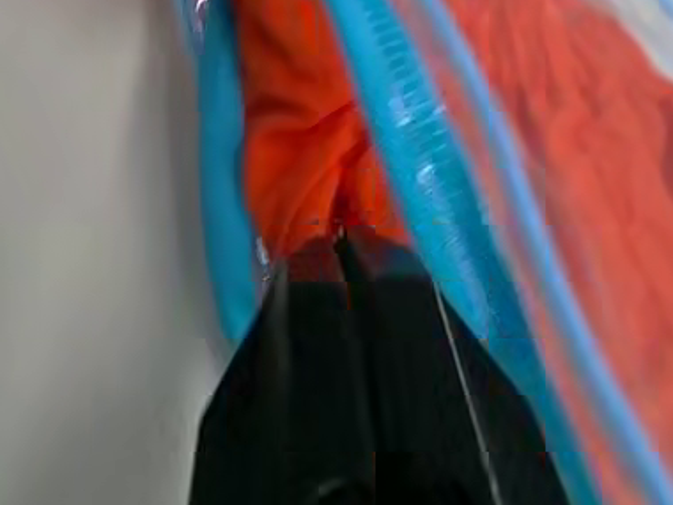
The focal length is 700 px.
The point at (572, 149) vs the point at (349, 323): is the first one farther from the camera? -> yes
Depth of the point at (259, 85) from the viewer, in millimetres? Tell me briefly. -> Somewhere near 152 millimeters.
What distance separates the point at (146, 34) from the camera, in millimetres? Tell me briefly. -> Close to 190 millimeters.
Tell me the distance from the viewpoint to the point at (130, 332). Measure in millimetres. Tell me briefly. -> Approximately 151 millimeters.
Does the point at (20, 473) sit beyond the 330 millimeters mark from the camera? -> no
